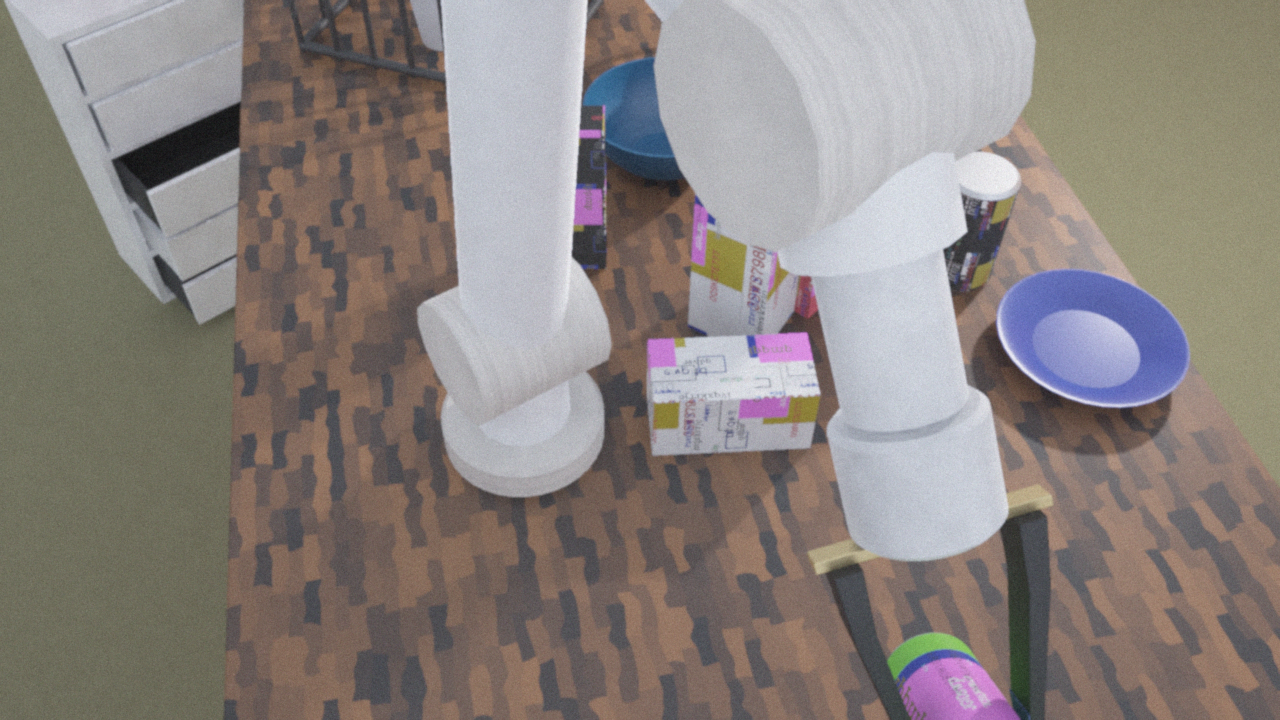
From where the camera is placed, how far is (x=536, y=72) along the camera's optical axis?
0.631 metres

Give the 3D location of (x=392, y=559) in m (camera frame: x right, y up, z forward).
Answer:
(-0.194, -0.156, 0.906)

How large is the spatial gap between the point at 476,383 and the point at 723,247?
0.854 feet

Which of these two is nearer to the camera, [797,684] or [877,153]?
[877,153]

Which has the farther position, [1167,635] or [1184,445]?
[1184,445]

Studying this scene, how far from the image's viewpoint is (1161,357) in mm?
1036

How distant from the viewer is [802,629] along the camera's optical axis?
869 millimetres

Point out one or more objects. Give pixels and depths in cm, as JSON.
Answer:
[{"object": "can", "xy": [983, 218], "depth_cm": 103.0}]

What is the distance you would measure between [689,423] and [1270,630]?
1.528ft

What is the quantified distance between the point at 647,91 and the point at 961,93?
848mm

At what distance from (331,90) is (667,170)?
42.4cm

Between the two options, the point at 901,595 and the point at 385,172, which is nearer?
the point at 901,595

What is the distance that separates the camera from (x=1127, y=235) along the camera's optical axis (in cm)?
238.2

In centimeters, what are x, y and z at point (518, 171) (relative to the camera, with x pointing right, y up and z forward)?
(-7.3, 11.3, 69.1)

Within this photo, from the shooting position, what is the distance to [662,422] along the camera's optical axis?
94.1 cm

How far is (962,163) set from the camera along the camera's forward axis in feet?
3.415

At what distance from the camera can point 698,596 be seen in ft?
2.909

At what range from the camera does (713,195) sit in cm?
48.2
